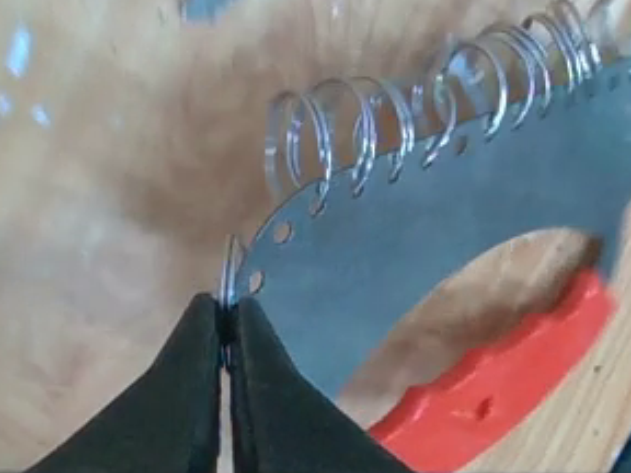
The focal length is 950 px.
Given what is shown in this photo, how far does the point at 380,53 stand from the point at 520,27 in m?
0.037

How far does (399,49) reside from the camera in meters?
0.215

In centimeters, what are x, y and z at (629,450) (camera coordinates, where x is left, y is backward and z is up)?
(-9.4, -29.8, -6.4)

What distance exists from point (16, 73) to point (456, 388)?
0.129 metres

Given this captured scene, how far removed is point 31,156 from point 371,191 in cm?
7.4

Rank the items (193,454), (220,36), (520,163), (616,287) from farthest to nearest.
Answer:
(616,287), (520,163), (220,36), (193,454)

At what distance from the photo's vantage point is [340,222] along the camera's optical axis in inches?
8.23

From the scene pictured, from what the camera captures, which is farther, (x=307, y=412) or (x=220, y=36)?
(x=220, y=36)

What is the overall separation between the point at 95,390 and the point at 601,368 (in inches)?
5.80

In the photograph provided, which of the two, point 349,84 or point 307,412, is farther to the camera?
point 349,84

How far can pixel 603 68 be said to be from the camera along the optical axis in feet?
0.784

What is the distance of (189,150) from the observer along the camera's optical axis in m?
0.201

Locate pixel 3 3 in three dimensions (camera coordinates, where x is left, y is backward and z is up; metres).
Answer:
(0.059, -0.173, 0.044)

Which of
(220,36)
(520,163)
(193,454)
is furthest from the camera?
(520,163)

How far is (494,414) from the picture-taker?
0.248 metres

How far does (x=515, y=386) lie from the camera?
0.250m

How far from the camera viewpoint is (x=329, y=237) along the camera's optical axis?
0.684 ft

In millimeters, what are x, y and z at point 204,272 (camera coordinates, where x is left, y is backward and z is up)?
(25, -212, -8)

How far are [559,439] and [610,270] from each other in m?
0.053

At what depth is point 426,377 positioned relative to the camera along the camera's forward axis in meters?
0.246

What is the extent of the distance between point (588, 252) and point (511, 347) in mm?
36

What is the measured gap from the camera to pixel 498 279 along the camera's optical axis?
0.816 feet
